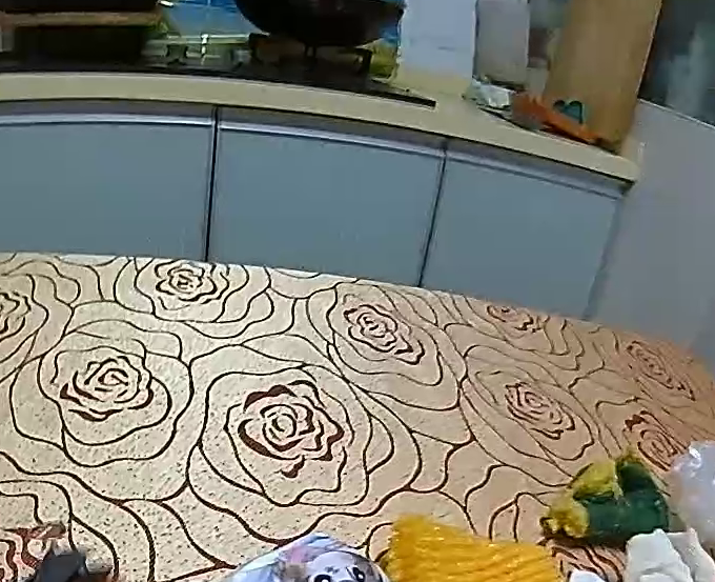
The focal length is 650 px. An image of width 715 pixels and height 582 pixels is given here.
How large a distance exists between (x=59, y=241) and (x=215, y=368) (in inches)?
27.13

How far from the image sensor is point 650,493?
305 millimetres

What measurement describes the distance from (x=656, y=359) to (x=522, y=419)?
0.779ft

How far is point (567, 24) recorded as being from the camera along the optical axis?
1.294 meters

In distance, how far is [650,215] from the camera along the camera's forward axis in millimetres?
1107

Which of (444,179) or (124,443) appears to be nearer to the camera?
(124,443)

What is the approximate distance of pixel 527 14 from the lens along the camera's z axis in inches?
58.92

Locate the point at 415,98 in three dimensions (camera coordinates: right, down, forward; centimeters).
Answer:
(11.6, -33.8, 111.1)

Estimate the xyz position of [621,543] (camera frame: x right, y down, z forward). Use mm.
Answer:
(143, 116, 299)

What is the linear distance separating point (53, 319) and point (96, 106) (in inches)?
23.50

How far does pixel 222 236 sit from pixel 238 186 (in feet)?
0.276

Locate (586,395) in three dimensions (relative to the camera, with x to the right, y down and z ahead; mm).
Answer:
(167, 64, 446)

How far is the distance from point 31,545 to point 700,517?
0.324 m

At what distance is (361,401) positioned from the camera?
14.43 inches

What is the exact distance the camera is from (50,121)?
86.0 cm

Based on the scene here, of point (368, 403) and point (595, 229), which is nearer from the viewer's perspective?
point (368, 403)

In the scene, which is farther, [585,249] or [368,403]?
[585,249]

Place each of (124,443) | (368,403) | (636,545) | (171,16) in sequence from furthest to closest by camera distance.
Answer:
(171,16) → (368,403) → (124,443) → (636,545)

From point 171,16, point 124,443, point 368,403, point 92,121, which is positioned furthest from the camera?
point 171,16

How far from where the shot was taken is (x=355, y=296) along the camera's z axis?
50.1 cm

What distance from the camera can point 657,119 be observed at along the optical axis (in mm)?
1083

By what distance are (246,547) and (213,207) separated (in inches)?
31.24

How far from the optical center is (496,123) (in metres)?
1.084
